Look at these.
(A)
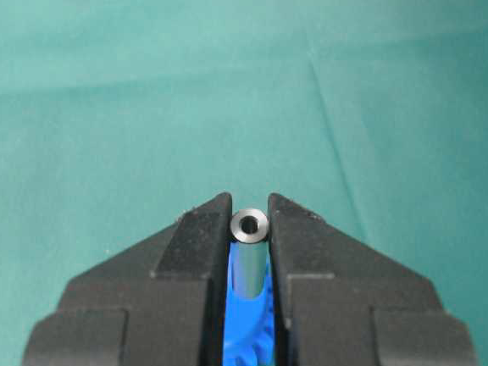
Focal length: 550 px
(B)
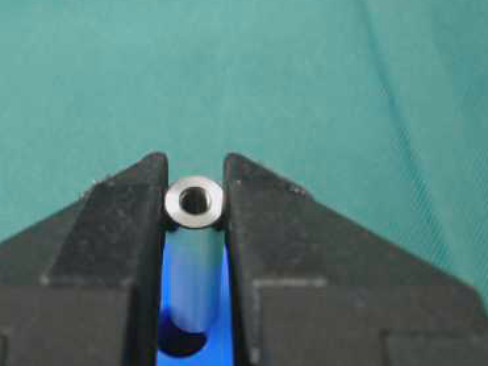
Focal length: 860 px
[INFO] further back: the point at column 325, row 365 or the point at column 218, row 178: the point at column 218, row 178
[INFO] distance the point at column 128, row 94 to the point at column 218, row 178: 4.5 cm
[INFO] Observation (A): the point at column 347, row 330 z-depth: 8.0 cm
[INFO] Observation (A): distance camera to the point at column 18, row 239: 28.7 cm
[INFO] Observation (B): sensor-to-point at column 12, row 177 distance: 27.1 cm
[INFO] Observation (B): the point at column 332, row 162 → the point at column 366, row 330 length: 19.3 cm
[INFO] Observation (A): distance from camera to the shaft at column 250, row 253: 14.0 cm
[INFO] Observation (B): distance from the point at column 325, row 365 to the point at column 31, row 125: 21.7 cm
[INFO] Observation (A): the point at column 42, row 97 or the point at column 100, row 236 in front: the point at column 100, row 236
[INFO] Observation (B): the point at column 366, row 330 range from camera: 8.7 cm
